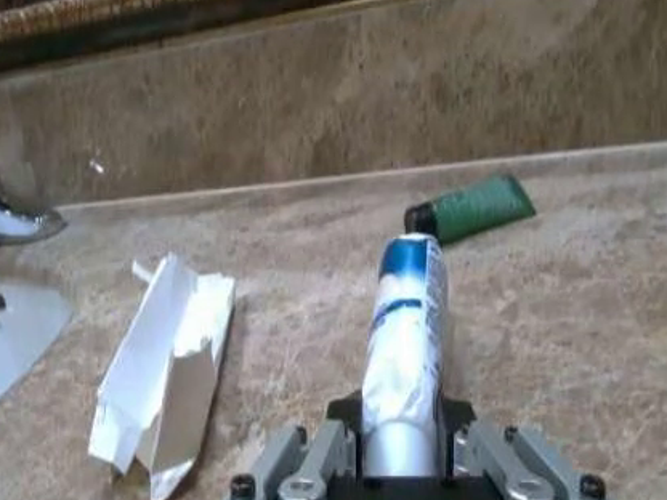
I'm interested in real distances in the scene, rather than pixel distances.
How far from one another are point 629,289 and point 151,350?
10.57 inches

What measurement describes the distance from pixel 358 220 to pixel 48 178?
41.4 centimetres

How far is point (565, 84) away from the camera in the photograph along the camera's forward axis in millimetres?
460

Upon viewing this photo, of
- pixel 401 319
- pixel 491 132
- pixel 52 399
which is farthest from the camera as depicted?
pixel 491 132

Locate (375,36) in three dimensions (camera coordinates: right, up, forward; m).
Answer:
(0.041, 0.154, 0.498)

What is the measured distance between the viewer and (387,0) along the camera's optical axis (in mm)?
487

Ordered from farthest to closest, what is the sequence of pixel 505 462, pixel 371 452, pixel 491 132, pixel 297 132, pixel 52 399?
pixel 297 132, pixel 491 132, pixel 52 399, pixel 371 452, pixel 505 462

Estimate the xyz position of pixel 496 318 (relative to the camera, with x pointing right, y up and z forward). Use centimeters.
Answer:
(9.6, -3.0, 30.1)

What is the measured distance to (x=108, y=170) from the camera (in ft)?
2.06

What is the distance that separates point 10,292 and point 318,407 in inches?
16.40

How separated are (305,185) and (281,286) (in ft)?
0.59

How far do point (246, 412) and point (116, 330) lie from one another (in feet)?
0.49

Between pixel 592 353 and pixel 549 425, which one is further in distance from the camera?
pixel 592 353

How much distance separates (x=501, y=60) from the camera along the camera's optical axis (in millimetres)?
471

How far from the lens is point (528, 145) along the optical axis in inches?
19.03

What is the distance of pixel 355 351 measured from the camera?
30.5 cm

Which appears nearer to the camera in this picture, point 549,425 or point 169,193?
point 549,425

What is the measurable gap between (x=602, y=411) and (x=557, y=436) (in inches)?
1.01

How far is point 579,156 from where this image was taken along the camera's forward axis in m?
0.47

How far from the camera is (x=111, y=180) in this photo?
24.75 inches

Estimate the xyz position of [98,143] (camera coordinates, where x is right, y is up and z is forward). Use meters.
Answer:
(-0.269, 0.092, 0.620)

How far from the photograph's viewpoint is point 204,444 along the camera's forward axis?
0.876 ft

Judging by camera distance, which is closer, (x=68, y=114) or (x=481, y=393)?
(x=481, y=393)
